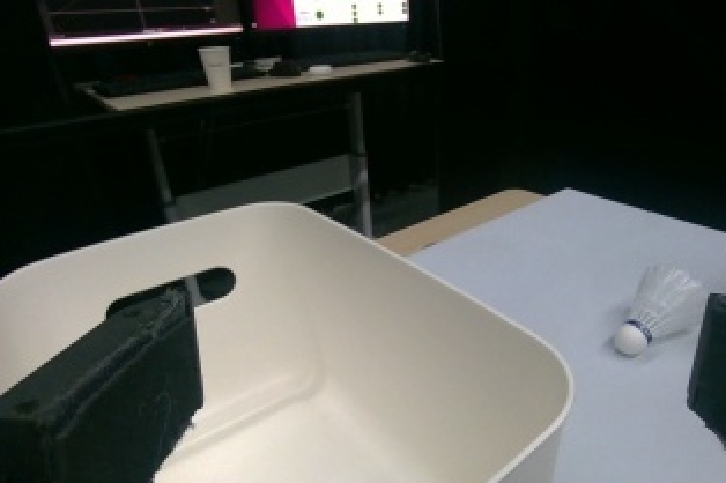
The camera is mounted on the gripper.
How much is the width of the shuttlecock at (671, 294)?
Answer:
5.2 cm
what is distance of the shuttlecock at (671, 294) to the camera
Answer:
41.9 cm
